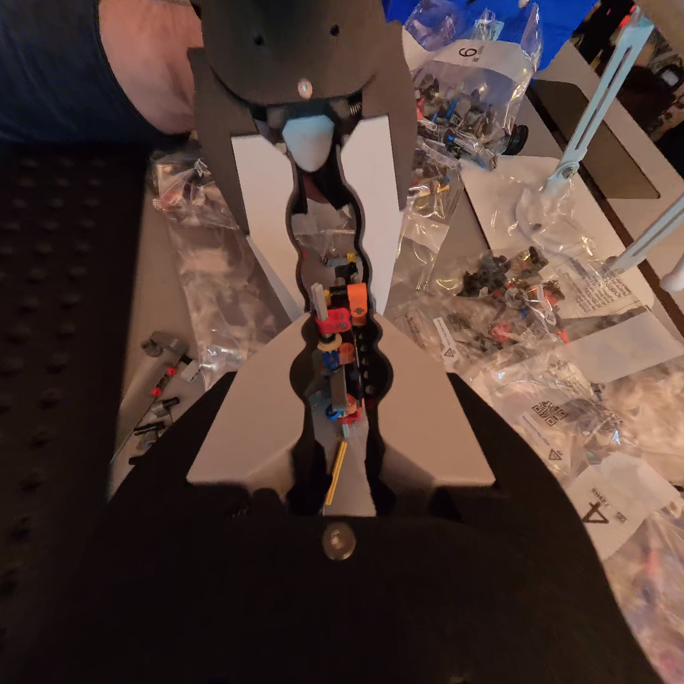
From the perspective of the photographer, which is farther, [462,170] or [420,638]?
[462,170]

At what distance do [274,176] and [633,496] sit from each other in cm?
29.9

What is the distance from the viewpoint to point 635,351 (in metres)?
0.237

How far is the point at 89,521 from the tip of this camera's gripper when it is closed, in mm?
177

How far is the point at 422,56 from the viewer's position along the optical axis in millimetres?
364

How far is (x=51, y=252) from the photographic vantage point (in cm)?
20.3

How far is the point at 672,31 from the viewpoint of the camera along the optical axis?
182 millimetres

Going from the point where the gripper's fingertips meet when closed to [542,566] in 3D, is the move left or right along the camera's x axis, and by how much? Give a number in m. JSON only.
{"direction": "right", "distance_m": 0.034}

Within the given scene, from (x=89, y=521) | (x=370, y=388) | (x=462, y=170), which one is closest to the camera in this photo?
(x=370, y=388)

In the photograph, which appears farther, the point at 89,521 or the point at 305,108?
the point at 89,521

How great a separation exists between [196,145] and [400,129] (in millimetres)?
238

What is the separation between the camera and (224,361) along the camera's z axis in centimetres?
20.9

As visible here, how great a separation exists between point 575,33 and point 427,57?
8.534ft

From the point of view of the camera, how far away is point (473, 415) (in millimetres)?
79

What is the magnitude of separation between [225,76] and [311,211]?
0.157 metres

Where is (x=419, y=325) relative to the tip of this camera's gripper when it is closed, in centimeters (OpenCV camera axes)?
(6.5, 0.0, 9.2)

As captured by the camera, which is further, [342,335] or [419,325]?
[419,325]

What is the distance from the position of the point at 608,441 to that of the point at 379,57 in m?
0.269

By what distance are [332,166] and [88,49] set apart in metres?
0.184

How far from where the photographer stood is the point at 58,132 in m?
0.222

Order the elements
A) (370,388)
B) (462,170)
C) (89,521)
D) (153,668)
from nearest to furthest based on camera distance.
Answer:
(153,668)
(370,388)
(89,521)
(462,170)

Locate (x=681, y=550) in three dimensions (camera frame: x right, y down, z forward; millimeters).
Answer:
(216, 133, 183)

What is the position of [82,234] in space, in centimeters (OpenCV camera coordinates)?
(-19.2, -7.9, 21.2)

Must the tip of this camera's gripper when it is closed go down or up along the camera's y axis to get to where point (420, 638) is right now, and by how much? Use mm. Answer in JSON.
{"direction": "down", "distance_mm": 56}

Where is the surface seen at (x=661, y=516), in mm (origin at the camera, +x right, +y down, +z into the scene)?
(211, 115, 190)

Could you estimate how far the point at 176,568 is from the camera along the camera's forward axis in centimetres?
4.6

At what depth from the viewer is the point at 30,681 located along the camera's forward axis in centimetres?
3.8
